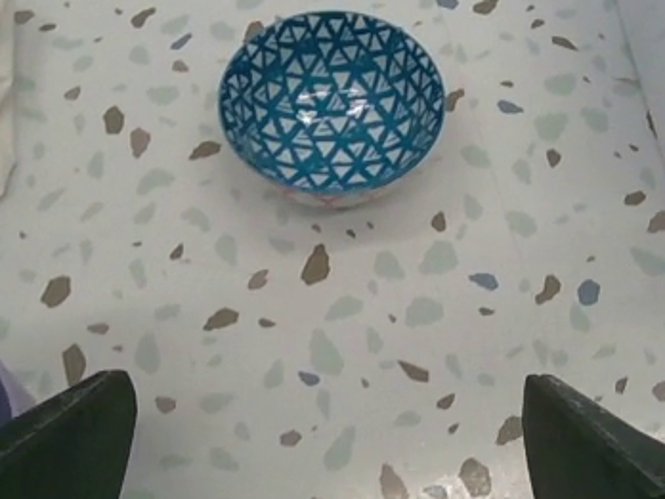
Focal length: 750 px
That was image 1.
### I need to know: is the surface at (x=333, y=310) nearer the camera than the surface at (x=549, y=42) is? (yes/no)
Yes.

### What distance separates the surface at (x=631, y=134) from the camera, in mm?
443mm.

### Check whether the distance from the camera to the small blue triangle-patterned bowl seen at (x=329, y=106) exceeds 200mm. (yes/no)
Yes.

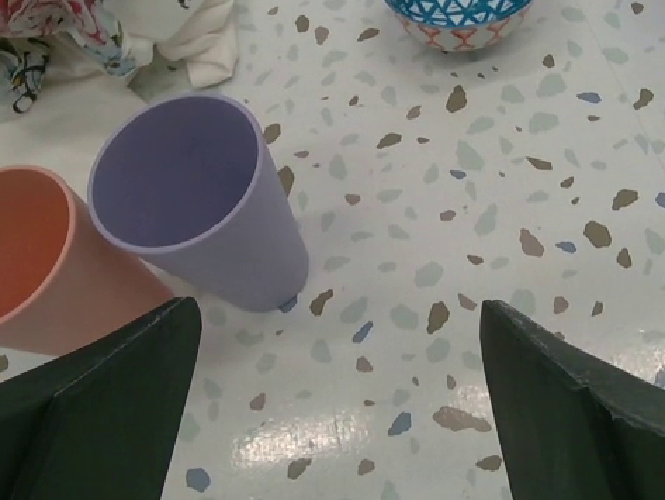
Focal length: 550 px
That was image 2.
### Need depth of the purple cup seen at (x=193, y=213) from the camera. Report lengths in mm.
329mm.

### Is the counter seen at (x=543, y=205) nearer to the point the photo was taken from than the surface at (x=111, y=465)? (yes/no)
No.

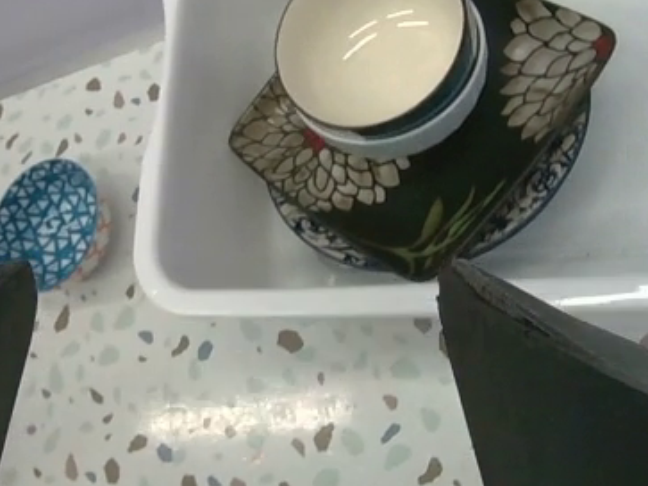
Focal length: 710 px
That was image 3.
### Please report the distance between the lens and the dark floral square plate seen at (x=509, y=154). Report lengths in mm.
429mm.

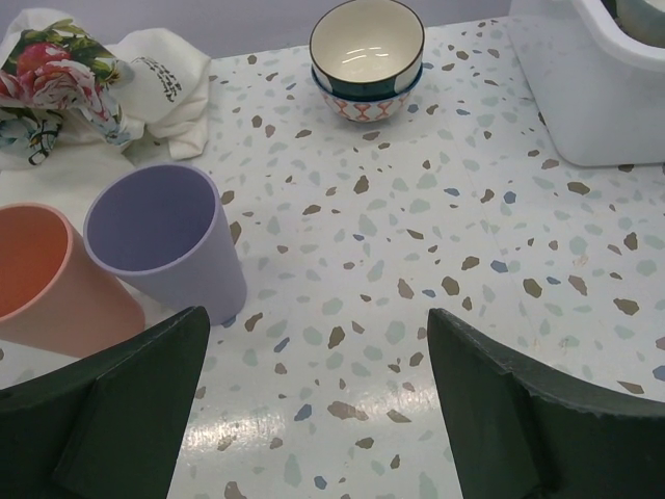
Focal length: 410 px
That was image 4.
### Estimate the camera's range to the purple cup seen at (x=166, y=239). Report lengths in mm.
323mm.

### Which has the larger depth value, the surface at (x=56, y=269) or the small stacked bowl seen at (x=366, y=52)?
The small stacked bowl seen at (x=366, y=52).

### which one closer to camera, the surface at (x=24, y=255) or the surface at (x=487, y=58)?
The surface at (x=24, y=255).

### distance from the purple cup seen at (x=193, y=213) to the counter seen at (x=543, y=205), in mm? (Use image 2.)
217mm.

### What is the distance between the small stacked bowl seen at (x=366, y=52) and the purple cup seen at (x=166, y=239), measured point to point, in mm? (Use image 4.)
288mm.

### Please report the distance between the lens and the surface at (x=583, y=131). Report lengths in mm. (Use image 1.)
444mm.

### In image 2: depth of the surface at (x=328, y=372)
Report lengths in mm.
330mm.

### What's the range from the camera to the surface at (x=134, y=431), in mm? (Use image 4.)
94mm.

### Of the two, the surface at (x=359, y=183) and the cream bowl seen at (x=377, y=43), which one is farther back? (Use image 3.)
The surface at (x=359, y=183).

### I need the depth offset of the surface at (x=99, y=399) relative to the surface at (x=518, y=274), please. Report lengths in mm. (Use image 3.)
94mm.

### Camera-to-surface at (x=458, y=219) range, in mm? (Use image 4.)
392mm.

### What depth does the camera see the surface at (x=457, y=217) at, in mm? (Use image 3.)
427mm.

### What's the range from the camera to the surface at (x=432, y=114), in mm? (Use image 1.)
390mm.

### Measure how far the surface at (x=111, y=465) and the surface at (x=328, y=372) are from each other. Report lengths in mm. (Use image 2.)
235mm.

